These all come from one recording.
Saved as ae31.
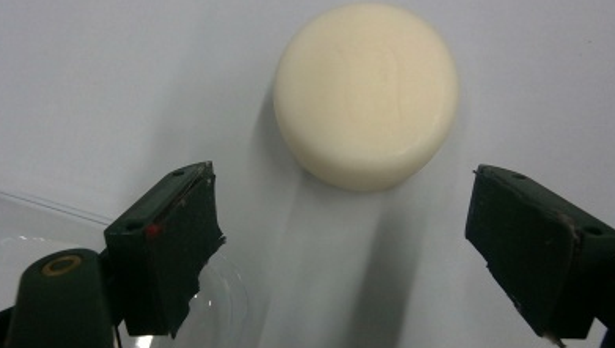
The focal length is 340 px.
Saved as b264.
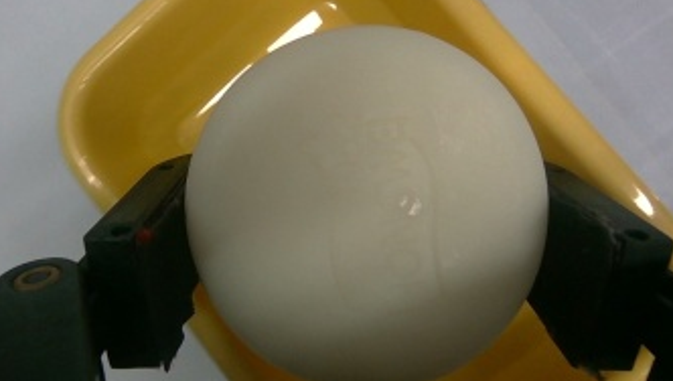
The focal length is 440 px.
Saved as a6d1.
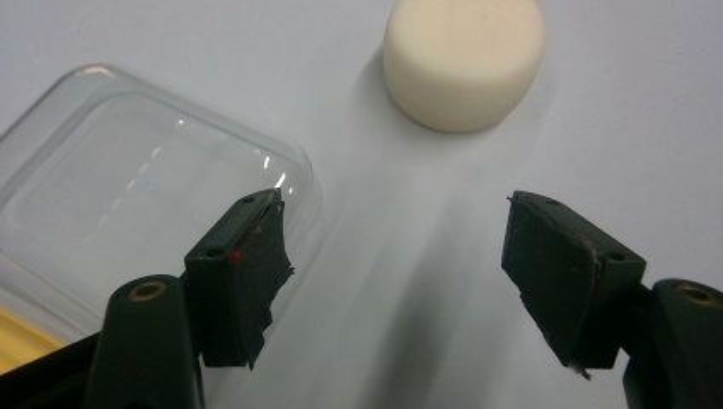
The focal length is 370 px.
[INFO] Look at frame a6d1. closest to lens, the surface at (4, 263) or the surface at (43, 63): The surface at (4, 263)
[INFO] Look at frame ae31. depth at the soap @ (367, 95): 11.3 centimeters
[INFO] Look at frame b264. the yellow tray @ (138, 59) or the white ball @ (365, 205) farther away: The yellow tray
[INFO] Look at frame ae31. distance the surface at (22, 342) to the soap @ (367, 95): 10.1 centimeters
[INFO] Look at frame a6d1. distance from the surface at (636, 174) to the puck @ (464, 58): 8.9 centimeters
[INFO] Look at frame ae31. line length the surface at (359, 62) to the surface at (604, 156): 11.2 centimeters
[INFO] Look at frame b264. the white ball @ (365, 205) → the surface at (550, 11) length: 9.4 centimeters
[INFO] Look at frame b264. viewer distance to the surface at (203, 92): 12.8 centimeters
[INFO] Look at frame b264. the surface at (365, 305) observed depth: 6.7 centimeters
